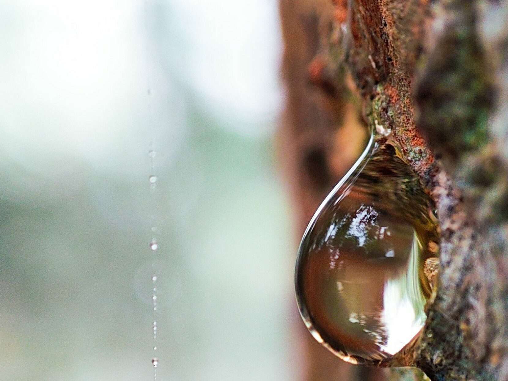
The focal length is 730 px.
The translucent sap bead lies at roughly 4.0 cm from the camera.
The distance between the lens and the point at column 399, row 225 is 4.0 cm.
In this image, the depth of the point at column 392, row 239 is roughly 3.9 cm.
